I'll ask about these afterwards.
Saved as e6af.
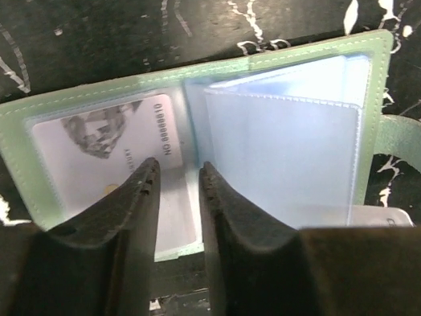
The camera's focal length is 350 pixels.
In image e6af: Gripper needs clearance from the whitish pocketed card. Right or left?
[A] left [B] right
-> B
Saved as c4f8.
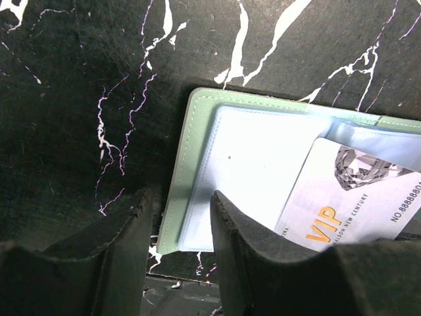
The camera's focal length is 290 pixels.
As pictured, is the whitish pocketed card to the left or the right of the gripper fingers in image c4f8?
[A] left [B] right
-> B
